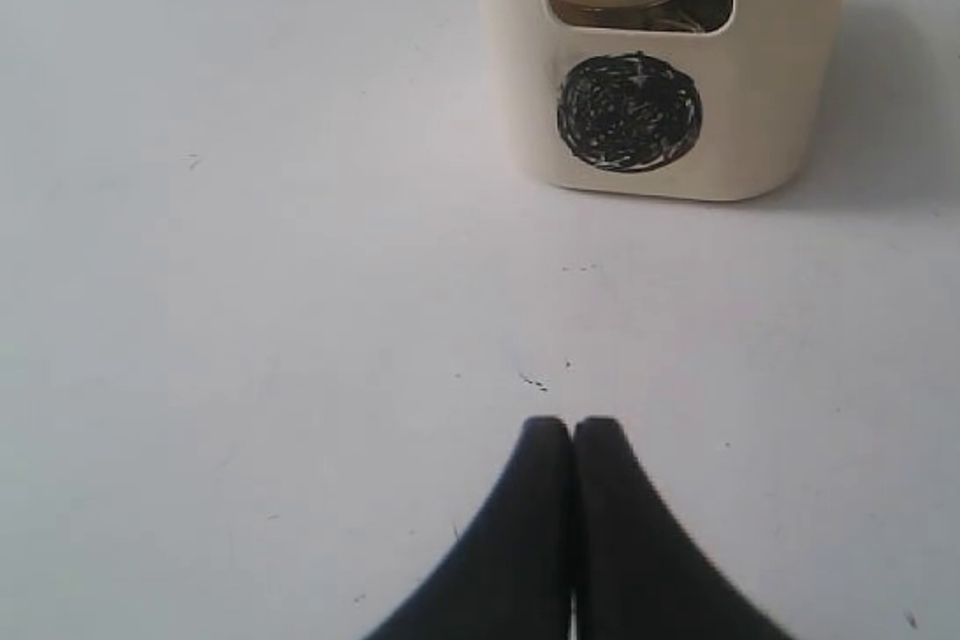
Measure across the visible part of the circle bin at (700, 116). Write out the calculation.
Real span ≈ 15.3 cm
Edge pixels: (486, 33), (836, 33)
Span in pixels = 836 - 486 = 350 px
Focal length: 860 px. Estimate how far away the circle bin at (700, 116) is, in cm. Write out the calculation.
Depth = focal length · real span / span in pixels = 860 · 15.3 / 350 = 37.6 cm
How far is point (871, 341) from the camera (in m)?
0.343
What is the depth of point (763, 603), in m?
0.260
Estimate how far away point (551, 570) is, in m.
0.079
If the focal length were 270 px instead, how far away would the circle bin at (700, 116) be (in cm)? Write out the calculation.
Depth = focal length · real span / span in pixels = 270 · 15.3 / 350 = 11.8 cm
